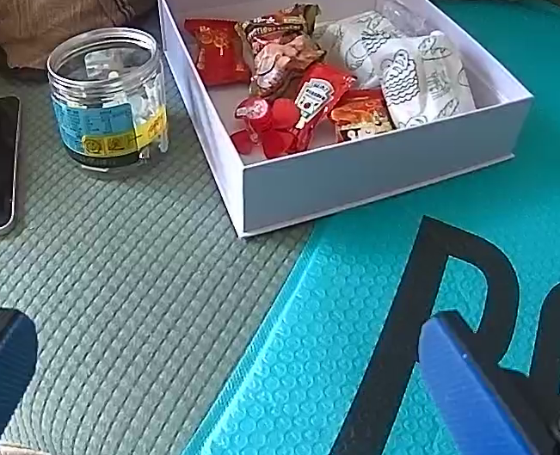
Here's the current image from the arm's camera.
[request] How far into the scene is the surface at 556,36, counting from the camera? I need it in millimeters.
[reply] That's 519 millimeters.
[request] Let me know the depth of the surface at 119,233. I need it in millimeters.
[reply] 328 millimeters from the camera.
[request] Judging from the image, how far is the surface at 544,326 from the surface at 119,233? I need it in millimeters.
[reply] Best guess: 278 millimeters.
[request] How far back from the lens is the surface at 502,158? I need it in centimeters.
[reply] Depth: 38.2 centimeters.
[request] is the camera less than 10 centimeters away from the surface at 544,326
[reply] No
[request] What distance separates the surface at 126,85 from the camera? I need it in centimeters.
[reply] It's 30.6 centimeters away.
